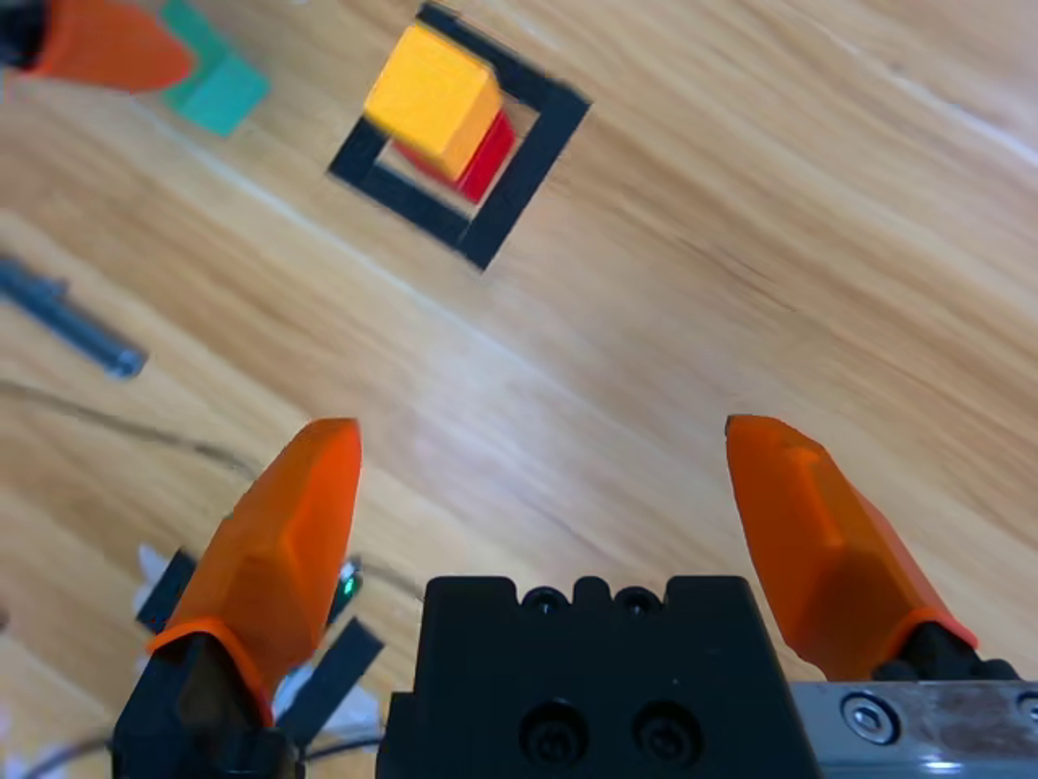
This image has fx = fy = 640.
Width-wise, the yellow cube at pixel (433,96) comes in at five centimetres.
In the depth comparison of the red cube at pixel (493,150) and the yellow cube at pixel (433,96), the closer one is the yellow cube.
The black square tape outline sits thirty-two centimetres from the camera.
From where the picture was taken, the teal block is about thirty-one centimetres away.
